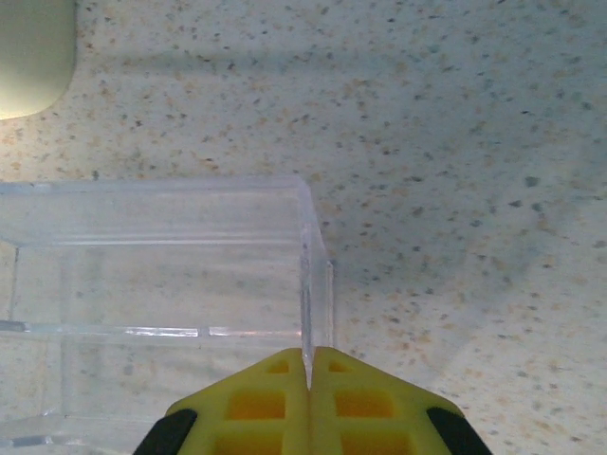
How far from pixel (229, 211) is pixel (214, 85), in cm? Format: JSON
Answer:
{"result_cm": 5.2}
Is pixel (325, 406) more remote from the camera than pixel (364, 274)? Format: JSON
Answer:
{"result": false}
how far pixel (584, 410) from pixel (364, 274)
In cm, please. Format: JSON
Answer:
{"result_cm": 8.4}
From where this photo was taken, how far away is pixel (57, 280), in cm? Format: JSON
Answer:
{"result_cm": 15.9}
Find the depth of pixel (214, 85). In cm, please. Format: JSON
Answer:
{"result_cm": 14.7}
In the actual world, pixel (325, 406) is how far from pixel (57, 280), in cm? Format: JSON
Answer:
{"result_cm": 14.7}
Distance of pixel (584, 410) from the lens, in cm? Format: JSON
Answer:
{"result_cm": 12.1}
